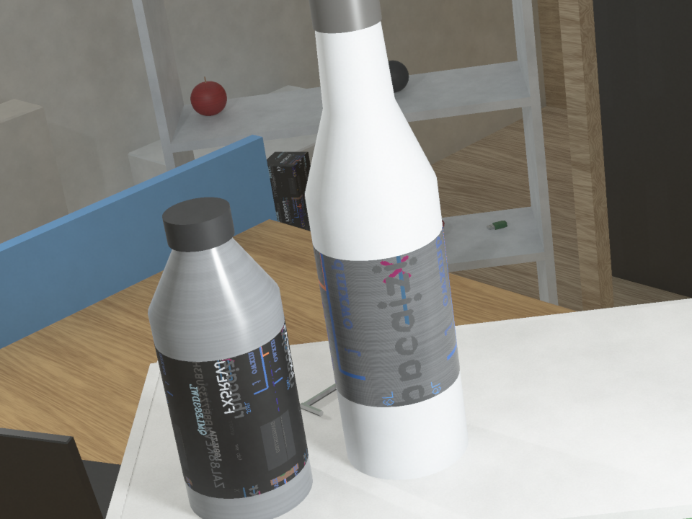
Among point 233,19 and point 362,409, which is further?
point 233,19

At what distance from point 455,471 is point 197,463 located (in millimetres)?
122

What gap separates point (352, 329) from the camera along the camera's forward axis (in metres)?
0.652

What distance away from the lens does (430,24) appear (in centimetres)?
434.9

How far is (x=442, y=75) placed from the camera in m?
2.505

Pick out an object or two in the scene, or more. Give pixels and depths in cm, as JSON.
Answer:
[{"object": "bottle", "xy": [227, 370], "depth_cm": 63.1}]

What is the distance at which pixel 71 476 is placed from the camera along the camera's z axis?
976 mm

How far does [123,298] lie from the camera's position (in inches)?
66.64

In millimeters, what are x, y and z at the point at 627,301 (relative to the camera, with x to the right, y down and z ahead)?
(678, 102, 3475)

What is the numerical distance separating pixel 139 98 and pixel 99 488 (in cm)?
244.9

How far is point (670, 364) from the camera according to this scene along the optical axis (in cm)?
74.3

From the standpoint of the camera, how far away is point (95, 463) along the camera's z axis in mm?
1340

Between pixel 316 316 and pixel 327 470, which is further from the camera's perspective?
pixel 316 316

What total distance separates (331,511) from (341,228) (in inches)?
5.29

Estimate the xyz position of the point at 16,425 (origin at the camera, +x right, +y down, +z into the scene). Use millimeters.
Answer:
(-332, 167, 1451)

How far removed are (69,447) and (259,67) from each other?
3.019 m

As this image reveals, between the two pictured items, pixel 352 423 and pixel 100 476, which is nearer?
pixel 352 423

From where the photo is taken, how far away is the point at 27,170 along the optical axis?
2836 millimetres
